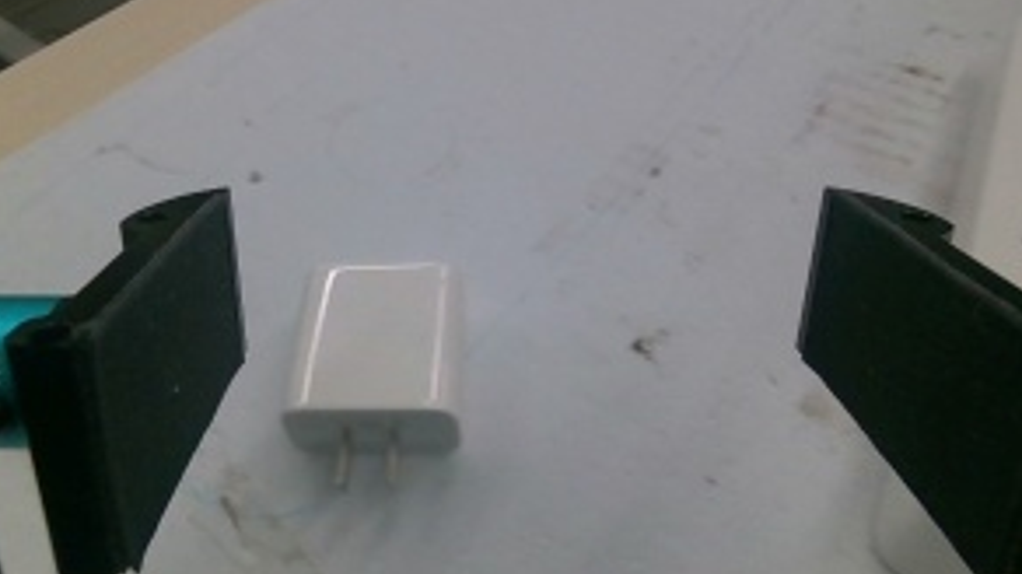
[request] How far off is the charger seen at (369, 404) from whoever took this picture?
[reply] 0.193m or so.
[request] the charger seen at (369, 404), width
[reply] Best guess: 0.042m.
